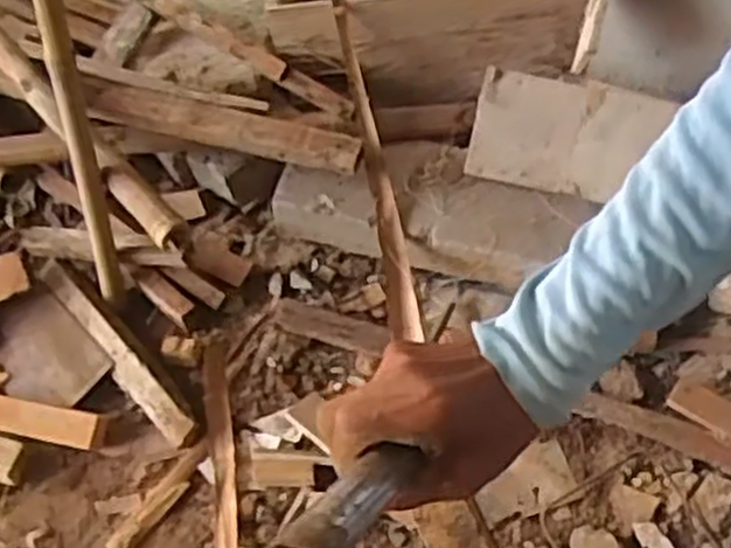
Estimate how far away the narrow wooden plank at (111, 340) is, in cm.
143.4
